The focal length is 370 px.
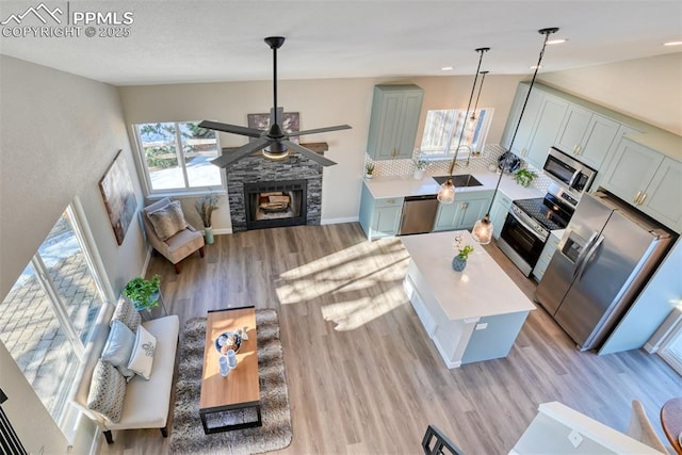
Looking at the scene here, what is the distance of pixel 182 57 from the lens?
2.67 metres

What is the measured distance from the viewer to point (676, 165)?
137 inches

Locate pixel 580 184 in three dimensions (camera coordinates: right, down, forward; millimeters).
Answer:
(3150, -561, 4820)

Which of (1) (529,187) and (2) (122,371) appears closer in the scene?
(2) (122,371)

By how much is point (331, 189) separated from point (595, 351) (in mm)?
4350

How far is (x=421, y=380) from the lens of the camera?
412cm

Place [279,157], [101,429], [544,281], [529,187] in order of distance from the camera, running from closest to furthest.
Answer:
[279,157], [101,429], [544,281], [529,187]

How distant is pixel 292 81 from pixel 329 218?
244cm

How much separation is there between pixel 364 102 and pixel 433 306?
10.4 feet

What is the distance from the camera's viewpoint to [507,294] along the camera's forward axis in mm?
3992

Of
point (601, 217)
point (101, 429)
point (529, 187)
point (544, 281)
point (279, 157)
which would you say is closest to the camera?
point (279, 157)

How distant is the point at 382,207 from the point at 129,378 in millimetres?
4023

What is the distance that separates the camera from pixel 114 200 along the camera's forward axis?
4.29 m

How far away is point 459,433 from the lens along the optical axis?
3660 millimetres

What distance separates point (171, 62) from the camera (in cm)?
289

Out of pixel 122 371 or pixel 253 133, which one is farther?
pixel 122 371

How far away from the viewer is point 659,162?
3.64 m

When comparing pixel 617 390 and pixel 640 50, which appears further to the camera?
pixel 617 390

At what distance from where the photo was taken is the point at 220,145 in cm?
545

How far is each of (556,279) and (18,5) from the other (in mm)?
5489

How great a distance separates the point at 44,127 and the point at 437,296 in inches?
152

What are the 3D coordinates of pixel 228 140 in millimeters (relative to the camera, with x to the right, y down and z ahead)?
(-1676, -1303, 5457)

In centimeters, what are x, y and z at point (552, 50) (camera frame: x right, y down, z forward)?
(192, -161, 333)
